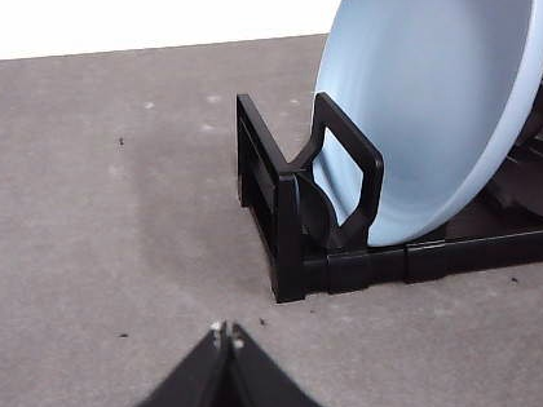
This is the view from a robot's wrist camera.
Where in the image can you see the blue plate? Don't guess: give unknown if it isn't shown. (437, 70)
